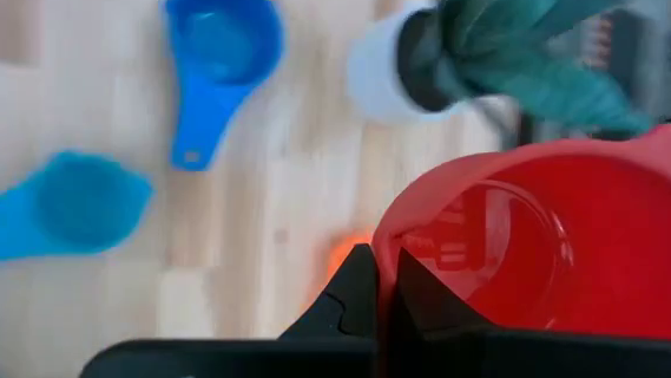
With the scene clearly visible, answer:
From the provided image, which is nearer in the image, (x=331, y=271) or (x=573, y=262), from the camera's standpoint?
(x=573, y=262)

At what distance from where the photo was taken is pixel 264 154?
13.55 inches

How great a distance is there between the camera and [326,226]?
0.38 meters

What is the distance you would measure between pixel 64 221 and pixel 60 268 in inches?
1.71

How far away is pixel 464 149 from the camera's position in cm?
46.1

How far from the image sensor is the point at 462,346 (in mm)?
48

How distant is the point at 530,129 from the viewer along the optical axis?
48.5 cm

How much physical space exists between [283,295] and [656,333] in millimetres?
300

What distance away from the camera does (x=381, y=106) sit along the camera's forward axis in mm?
355

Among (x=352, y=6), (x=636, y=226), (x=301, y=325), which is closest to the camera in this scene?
(x=301, y=325)

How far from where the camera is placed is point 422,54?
30.6 cm

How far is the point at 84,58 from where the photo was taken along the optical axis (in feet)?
0.89

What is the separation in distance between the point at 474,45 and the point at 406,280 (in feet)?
0.74

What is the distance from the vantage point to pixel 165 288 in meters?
0.32

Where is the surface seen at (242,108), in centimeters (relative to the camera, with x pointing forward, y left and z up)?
(33.0, 8.0, 6.9)

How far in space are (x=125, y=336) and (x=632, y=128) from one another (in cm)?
39.5

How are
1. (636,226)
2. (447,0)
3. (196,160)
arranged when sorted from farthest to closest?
(196,160)
(447,0)
(636,226)

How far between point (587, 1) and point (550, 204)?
0.670 ft

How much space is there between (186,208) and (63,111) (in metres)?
0.11

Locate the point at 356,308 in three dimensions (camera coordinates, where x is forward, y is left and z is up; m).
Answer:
(0.069, -0.004, -0.022)

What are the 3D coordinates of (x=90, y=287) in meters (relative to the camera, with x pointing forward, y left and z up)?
(0.290, 0.189, -0.076)

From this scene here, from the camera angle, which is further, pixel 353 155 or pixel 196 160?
pixel 353 155

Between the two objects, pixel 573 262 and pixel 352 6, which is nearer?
pixel 573 262
